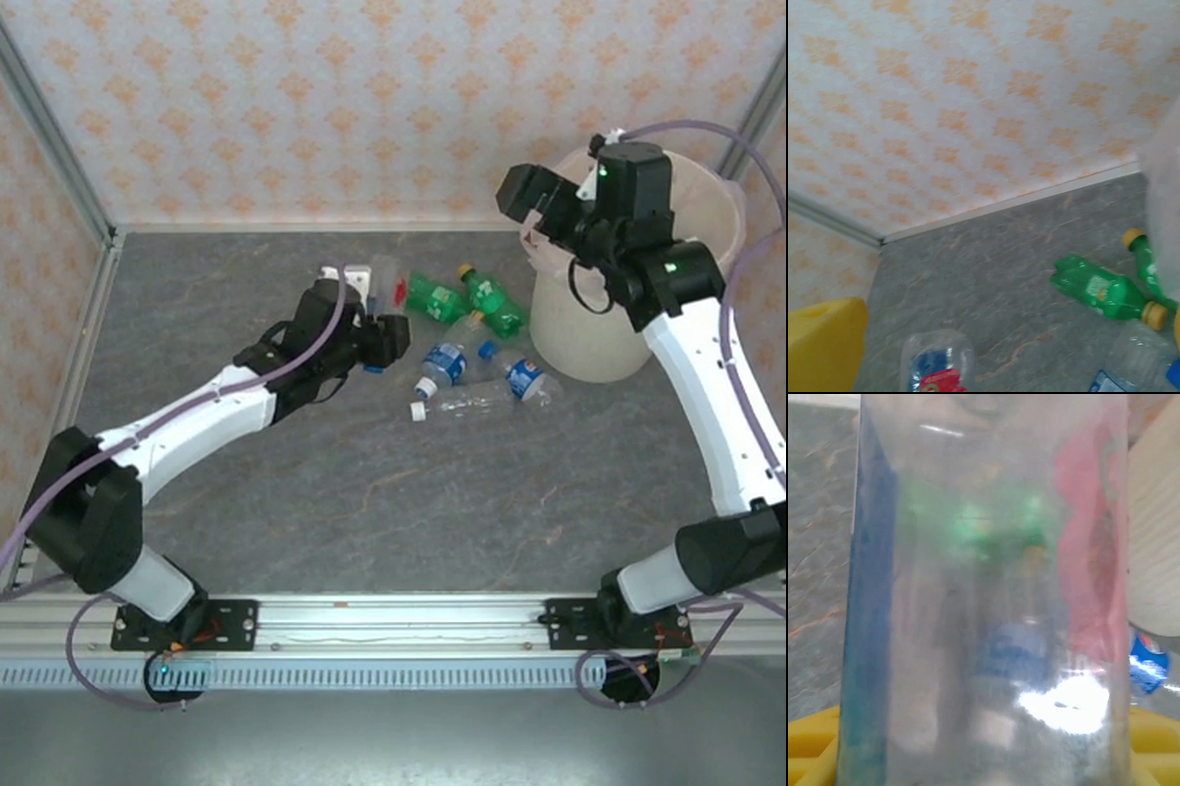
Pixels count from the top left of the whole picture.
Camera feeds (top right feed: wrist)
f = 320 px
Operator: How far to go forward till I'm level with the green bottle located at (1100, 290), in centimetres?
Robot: About 25.1 cm
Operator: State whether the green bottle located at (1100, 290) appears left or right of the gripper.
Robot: Right
